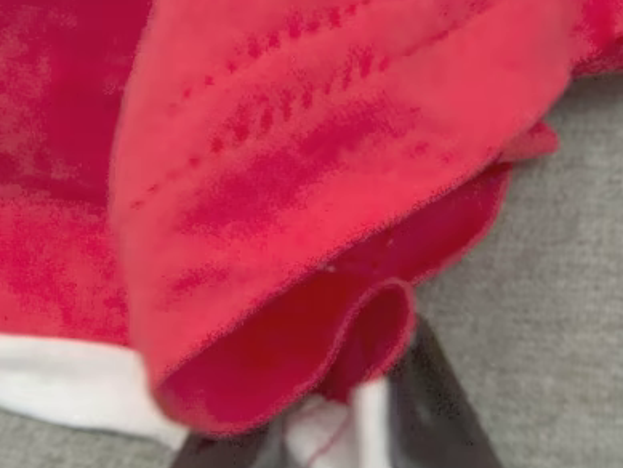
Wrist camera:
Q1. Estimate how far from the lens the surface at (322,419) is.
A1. The range from the camera to the surface at (322,419) is 8.7 centimetres.

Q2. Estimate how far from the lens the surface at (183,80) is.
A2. The range from the camera to the surface at (183,80) is 6.9 centimetres.

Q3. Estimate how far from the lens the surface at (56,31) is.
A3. The range from the camera to the surface at (56,31) is 9.5 centimetres.

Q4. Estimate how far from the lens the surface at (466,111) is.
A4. The range from the camera to the surface at (466,111) is 7.9 centimetres.

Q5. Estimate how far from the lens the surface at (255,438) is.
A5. The range from the camera to the surface at (255,438) is 8.0 centimetres.

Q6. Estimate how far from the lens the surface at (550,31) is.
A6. The range from the camera to the surface at (550,31) is 9.2 centimetres.

